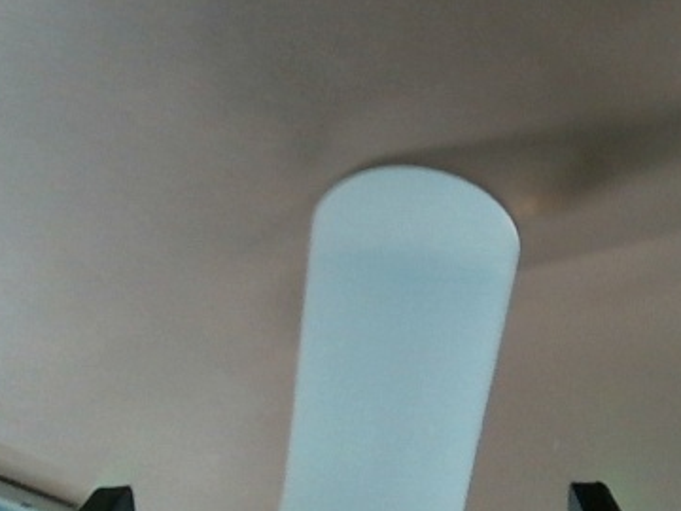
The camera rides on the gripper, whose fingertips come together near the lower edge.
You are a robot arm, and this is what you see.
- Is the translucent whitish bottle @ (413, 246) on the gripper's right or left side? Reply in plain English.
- Right, that's it.
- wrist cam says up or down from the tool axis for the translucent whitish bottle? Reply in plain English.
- It has to go up to point at the translucent whitish bottle.
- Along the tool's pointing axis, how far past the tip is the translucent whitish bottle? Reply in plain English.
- The translucent whitish bottle is 5.9cm ahead.
